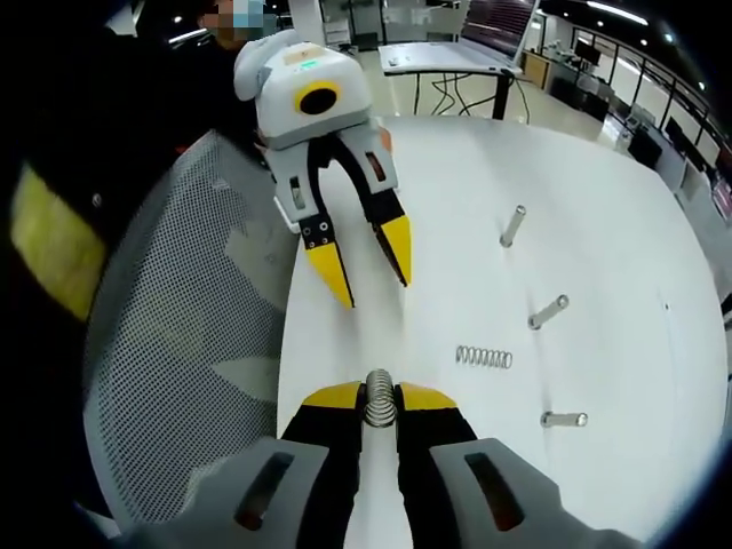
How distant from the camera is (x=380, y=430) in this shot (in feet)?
0.591

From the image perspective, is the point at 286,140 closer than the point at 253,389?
Yes

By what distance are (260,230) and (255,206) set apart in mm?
30

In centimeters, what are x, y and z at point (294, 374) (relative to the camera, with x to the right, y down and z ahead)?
(-7.7, 9.1, 21.2)

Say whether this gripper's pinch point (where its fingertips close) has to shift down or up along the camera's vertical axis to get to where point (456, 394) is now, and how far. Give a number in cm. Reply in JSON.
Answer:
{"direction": "down", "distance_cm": 3.8}

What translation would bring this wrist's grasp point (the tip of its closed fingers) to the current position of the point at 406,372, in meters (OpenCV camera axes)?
(0.024, 0.020, 0.078)

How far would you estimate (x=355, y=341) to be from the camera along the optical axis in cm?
22.3

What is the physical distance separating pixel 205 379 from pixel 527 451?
306mm

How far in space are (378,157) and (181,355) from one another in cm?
23.4

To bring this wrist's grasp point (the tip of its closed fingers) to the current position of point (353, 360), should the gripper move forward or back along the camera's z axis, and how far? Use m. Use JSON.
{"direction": "forward", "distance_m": 0.088}

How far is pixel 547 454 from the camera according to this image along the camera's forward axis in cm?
14.0

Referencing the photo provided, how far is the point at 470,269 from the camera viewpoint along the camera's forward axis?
0.245m

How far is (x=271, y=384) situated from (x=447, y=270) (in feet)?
0.755

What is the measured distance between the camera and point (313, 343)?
22.5 cm

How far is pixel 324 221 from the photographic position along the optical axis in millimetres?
160

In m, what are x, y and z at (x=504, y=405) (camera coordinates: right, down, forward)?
(0.117, 0.113, 0.175)

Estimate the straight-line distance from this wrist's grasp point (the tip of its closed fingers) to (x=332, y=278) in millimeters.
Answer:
81

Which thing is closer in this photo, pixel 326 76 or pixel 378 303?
pixel 326 76

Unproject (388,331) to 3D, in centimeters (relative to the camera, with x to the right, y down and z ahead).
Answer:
(1.3, 4.8, 22.4)

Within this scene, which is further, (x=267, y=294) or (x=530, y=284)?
(x=267, y=294)

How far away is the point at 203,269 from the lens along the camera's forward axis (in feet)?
0.637

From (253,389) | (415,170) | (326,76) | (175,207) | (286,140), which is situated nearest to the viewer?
(326,76)

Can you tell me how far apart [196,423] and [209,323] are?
99mm

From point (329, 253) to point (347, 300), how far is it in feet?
0.114

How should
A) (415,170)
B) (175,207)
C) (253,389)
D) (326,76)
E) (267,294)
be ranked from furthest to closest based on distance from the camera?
(415,170) > (267,294) > (253,389) > (175,207) > (326,76)

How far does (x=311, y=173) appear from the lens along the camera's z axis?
16.5 centimetres

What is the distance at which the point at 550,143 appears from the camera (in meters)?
0.371
